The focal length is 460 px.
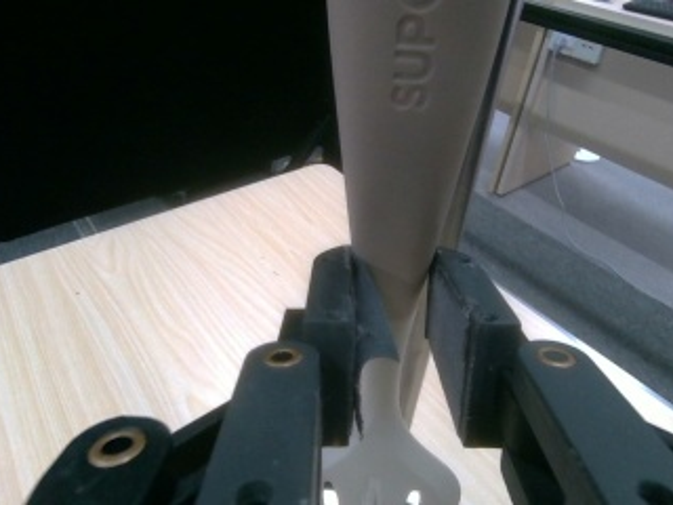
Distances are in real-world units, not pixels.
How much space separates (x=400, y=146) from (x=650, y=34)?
1171 mm

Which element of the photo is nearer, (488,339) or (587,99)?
(488,339)

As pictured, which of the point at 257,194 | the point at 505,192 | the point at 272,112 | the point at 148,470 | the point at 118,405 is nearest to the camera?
the point at 148,470

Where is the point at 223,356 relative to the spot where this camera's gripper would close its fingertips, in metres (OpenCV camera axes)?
(-0.122, 0.096, 0.339)

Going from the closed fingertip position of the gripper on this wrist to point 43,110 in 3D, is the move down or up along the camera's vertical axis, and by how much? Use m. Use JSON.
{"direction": "up", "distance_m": 0.235}

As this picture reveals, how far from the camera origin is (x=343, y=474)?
0.093m

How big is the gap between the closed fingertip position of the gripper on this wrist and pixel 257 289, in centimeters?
42.5

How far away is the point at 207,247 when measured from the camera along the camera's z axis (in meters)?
0.573

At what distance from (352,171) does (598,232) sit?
7.127 ft

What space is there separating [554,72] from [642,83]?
0.312 metres

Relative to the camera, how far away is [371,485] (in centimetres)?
9.3

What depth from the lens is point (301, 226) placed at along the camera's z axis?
2.035 feet

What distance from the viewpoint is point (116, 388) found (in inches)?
16.49

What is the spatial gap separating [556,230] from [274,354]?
2.095 meters

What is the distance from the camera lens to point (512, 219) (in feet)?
6.490

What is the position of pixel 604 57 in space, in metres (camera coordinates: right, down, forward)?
(0.920, -0.667, 1.531)

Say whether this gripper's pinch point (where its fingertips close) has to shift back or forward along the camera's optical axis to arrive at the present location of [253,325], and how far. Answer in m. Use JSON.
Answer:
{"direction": "forward", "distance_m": 0.372}

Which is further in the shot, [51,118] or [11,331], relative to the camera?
[51,118]

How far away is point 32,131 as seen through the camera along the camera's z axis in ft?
2.469

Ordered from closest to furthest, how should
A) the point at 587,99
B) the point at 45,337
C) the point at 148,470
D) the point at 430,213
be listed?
the point at 148,470, the point at 430,213, the point at 45,337, the point at 587,99

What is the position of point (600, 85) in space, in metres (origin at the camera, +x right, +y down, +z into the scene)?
(0.933, -0.591, 1.579)

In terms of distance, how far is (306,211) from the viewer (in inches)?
25.44

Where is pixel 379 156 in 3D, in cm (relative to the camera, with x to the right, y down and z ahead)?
(0.8, -1.7, 8.2)

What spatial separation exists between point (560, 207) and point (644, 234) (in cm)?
36.0

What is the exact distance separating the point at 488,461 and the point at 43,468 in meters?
0.361

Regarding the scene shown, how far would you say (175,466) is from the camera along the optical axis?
0.062 m

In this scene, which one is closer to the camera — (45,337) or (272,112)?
(45,337)
